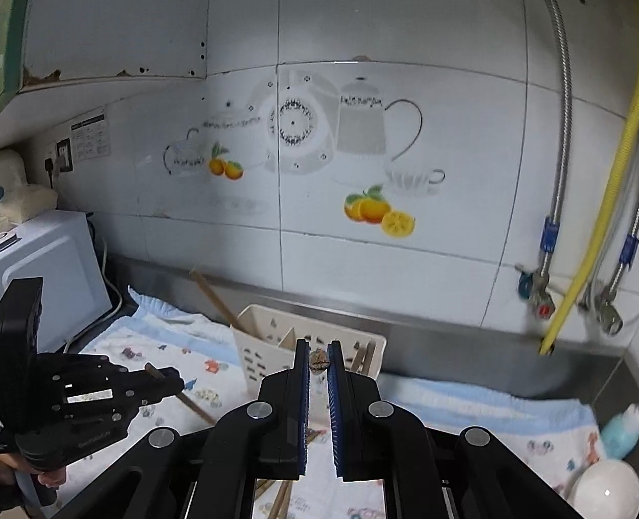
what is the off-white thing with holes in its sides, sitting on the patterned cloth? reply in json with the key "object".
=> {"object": "plastic basket"}
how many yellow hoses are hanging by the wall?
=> there is one yellow hose.
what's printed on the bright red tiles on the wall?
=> the tiles are white, with kitchenware and fruit printed on them
Which one is less deep in the scene, the microwave seen at (44, 275) or pixel (346, 487)?
=> Pixel (346, 487) is nearer.
Estimate the real-world distance between pixel (529, 253) and the microwave seen at (44, 275). (in inches)
=> Close to 32.8 inches.
